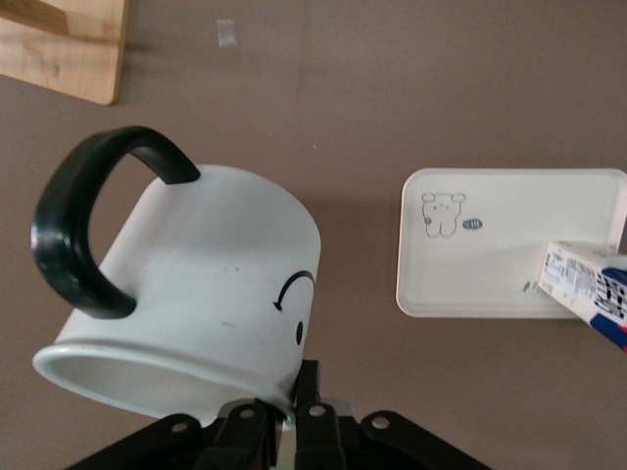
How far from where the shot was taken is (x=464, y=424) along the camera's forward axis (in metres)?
0.63

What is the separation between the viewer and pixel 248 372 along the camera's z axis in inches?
4.31

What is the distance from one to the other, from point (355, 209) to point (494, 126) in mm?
210

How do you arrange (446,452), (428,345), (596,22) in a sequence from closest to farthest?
1. (446,452)
2. (596,22)
3. (428,345)

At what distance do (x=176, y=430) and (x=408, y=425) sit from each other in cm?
6.6

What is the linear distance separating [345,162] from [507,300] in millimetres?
316

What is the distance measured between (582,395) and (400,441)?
67.6 cm

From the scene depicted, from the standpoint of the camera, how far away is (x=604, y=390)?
0.60 m

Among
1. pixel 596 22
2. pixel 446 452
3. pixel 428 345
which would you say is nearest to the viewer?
pixel 446 452

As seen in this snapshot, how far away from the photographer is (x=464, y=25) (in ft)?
1.51

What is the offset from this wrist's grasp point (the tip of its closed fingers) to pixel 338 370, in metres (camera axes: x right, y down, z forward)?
(0.045, 0.149, 0.444)

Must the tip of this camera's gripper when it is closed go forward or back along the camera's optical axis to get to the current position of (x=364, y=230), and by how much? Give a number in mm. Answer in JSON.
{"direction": "forward", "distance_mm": 374}

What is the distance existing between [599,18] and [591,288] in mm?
325

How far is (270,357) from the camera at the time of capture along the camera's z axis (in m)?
0.12

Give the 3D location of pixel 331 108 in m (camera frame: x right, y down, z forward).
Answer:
(0.019, -0.170, 0.492)

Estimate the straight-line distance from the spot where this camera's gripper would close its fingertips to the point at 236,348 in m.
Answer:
0.06

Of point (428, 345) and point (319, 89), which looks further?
point (428, 345)

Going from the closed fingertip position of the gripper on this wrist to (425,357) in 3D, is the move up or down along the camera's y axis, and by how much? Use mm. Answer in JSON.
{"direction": "down", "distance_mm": 125}

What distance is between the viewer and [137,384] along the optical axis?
0.517 feet

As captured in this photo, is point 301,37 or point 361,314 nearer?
point 301,37

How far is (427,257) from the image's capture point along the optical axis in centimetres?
54.3

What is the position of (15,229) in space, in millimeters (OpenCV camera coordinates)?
(-446, -14, 556)

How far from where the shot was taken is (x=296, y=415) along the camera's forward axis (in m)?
0.12

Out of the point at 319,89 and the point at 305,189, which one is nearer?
the point at 319,89

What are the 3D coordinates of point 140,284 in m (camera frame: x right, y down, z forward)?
(-0.051, 0.013, 0.110)

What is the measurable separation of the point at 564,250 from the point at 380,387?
0.34 meters

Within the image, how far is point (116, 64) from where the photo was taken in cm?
47.6
